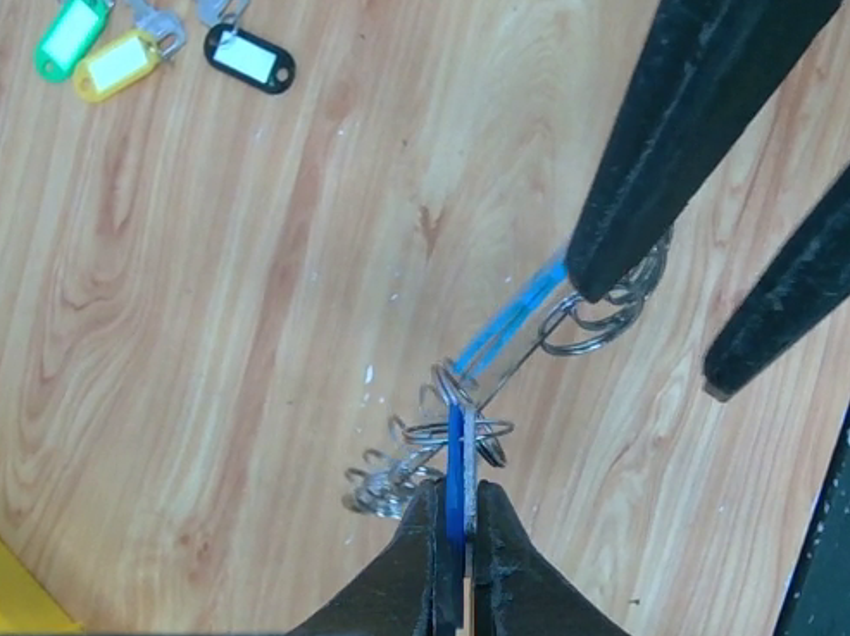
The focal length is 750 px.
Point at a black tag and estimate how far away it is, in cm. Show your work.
Location: (245, 57)
Edges: (206, 36), (294, 80)
Span in pixels = sqrt((294 - 206)^2 + (80 - 36)^2) = 98 px
True span ≈ 4.8 cm
Depth = focal length * true span / span in pixels = 750 * 4.8 / 98 = 36.7 cm
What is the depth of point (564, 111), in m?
0.34
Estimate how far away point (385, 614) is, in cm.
8.3
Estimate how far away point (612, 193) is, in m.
0.09
